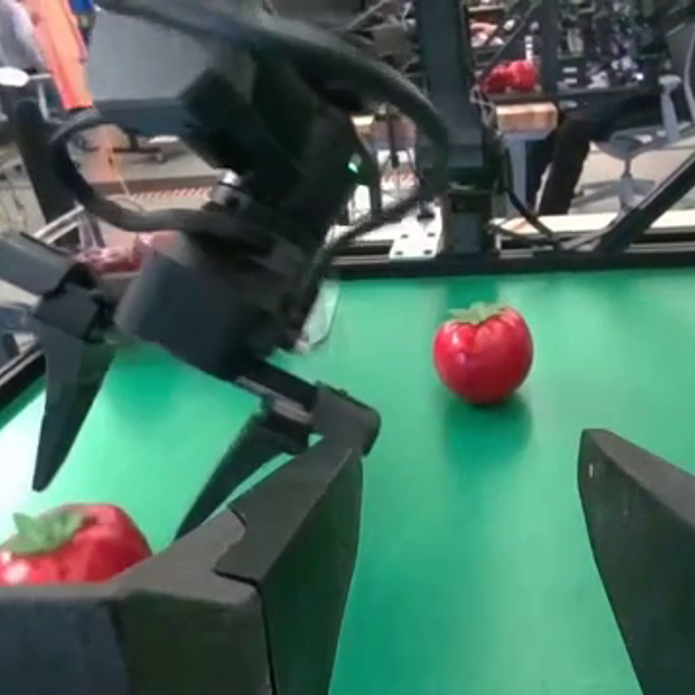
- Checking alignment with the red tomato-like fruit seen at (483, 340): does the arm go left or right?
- right
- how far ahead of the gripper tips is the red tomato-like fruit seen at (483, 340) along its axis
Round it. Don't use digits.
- twenty-nine centimetres
